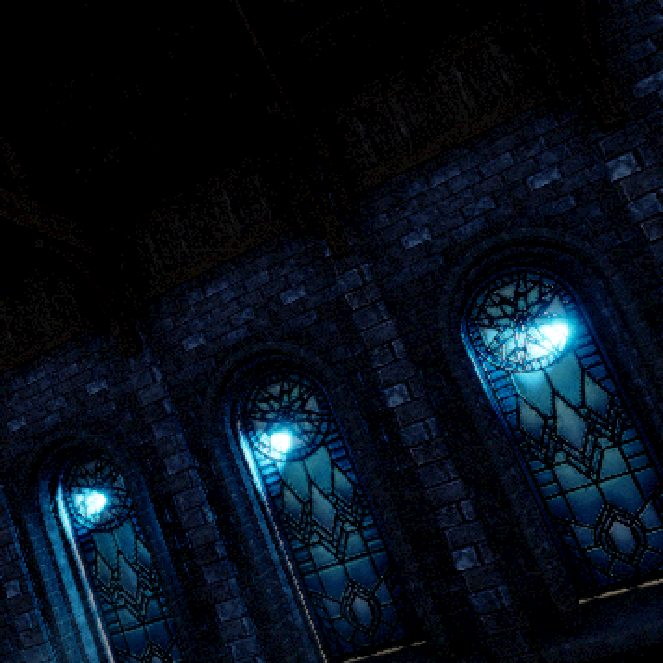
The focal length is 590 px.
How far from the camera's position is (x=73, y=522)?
316 inches

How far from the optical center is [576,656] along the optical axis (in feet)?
20.2

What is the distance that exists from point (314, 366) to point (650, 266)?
3596mm

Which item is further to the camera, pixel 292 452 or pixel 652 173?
pixel 292 452

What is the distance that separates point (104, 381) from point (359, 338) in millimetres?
3493

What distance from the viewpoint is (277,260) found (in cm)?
751

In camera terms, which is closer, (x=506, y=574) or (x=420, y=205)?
(x=506, y=574)

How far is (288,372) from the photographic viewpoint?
305 inches

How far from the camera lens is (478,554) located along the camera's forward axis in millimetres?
6706

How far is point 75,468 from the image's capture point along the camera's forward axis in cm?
810

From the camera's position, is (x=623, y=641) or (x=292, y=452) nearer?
(x=623, y=641)

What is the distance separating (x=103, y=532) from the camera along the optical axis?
312 inches

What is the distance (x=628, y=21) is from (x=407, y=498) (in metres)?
5.59

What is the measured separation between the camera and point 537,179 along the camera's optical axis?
712 cm

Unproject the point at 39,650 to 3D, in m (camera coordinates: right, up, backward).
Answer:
(-4.06, -4.48, -7.41)

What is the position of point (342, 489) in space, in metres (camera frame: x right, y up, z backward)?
(0.10, -2.01, -7.46)

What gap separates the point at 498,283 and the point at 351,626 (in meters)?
4.53

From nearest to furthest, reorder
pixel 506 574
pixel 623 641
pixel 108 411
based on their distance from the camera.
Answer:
pixel 623 641 → pixel 506 574 → pixel 108 411

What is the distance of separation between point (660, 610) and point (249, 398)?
194 inches

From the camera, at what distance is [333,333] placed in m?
7.30

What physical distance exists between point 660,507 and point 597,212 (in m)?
3.23

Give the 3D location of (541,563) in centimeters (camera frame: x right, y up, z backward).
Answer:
(211, -243, -640)

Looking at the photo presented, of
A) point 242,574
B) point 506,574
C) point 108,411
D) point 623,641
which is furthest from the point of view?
point 108,411
